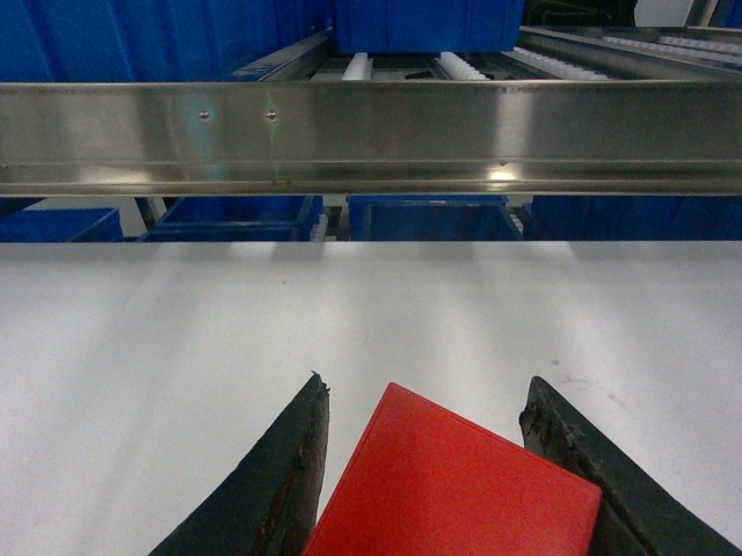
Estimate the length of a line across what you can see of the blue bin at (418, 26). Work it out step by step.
Actual size ~ 32.2 cm
Edges: (335, 26), (518, 26)
Size in the image = 518 - 335 = 183 px
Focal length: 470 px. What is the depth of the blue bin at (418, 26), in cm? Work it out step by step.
Depth = focal length * actual size / size in the image = 470 * 32.2 / 183 = 82.7 cm
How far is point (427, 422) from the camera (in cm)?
7.6
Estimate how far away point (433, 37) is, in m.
0.816
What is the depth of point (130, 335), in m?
0.414
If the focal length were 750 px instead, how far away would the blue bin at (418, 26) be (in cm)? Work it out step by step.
Depth = focal length * actual size / size in the image = 750 * 32.2 / 183 = 132.0 cm
